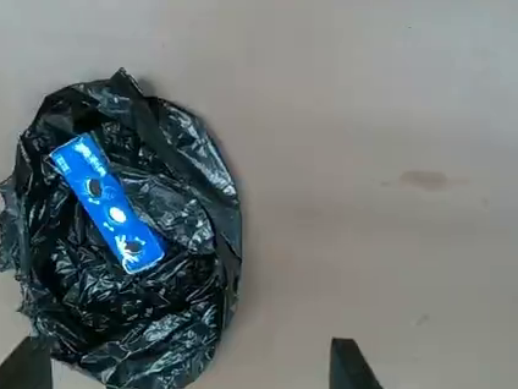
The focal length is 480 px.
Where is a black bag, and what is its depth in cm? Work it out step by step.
Position in the image: (144, 330)
Edges: (14, 167), (234, 310)
Size in the image = √((234 − 14)² + (310 − 167)²) = 262 px
Real size ≈ 32.6 cm
Depth = focal length × real size ÷ size in the image = 480 × 32.6 ÷ 262 = 59.7 cm
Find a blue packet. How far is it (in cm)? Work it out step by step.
Position in the image: (82, 163)
Edges: (67, 142), (151, 267)
Size in the image = √((151 − 67)² + (267 − 142)²) = 151 px
Real size ≈ 18.0 cm
Depth = focal length × real size ÷ size in the image = 480 × 18.0 ÷ 151 = 57.2 cm
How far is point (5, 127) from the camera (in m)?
0.606
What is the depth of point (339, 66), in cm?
58.5
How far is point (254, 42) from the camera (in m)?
0.578
